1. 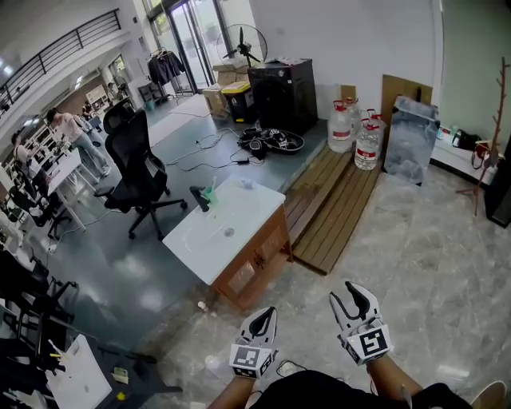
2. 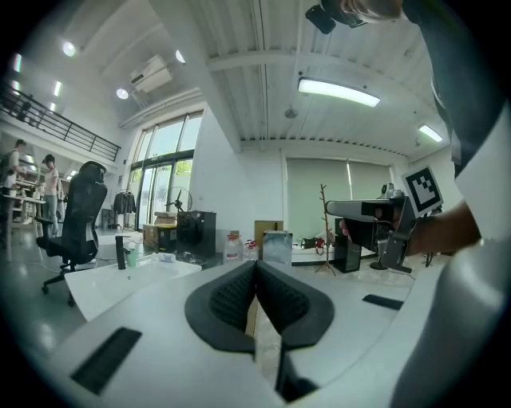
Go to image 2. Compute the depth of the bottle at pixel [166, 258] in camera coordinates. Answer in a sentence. The bottle at pixel [166, 258] sits 0.66 m from the camera.
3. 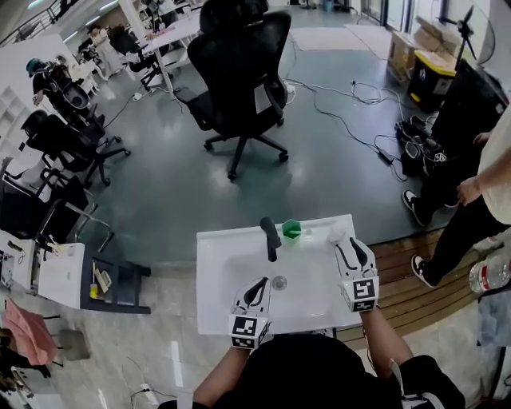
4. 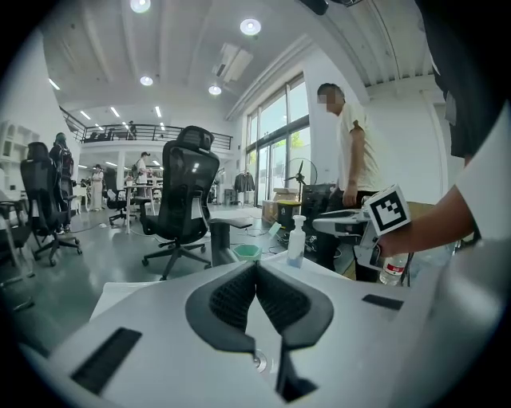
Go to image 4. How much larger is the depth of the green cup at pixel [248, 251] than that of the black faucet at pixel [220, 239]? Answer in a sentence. Seen from the camera, the green cup at pixel [248, 251] lies further off than the black faucet at pixel [220, 239] by about 0.08 m.
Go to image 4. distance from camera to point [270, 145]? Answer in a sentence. Looking through the camera, point [270, 145] is about 4.36 m away.
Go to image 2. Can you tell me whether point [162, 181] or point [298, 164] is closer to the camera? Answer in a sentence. Of point [162, 181] and point [298, 164], nearest the camera position is point [298, 164].
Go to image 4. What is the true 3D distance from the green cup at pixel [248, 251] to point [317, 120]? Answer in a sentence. A string stretched from the green cup at pixel [248, 251] to point [317, 120] would measure 3.21 m.
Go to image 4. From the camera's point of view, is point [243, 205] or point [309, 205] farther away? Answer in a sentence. As for point [309, 205] and point [243, 205], the farther away is point [243, 205].
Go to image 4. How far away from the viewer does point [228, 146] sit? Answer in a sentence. The depth at point [228, 146] is 6.54 m.
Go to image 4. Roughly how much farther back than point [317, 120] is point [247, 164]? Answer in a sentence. Measured from the camera, point [247, 164] sits behind point [317, 120] by 3.61 m.
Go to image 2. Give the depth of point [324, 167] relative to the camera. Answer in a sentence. The image puts point [324, 167] at a depth of 2.88 m.
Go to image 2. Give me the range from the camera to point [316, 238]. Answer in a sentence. Along the camera's viewing axis, point [316, 238] is 2.69 m out.
